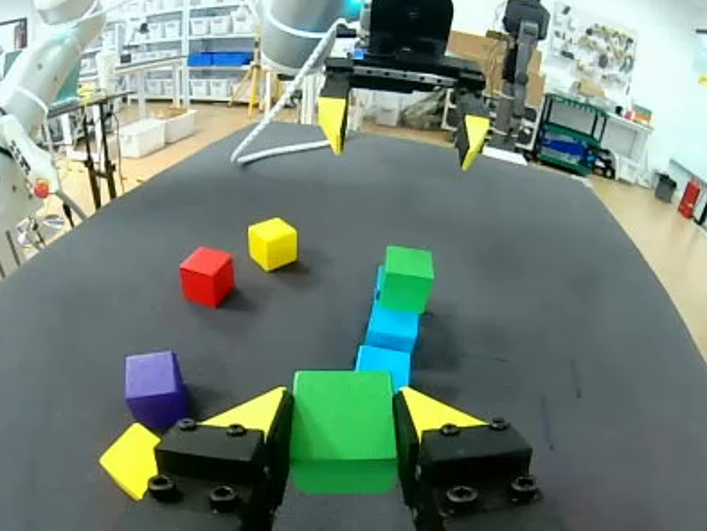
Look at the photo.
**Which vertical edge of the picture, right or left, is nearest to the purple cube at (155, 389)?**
left

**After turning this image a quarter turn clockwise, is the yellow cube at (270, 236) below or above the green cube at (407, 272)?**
above

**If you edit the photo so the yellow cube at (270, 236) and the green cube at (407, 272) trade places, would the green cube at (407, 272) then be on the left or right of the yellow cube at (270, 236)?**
left

